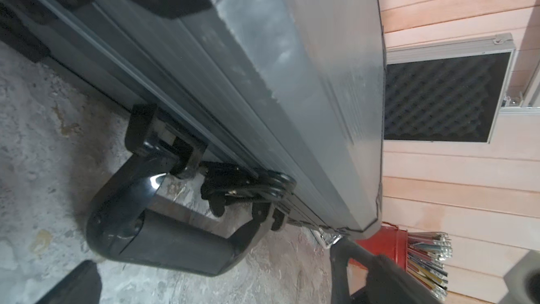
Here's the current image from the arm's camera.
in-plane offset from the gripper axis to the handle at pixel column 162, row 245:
3.7 cm to the left, then 3.2 cm down
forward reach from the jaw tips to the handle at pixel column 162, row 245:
3.6 cm
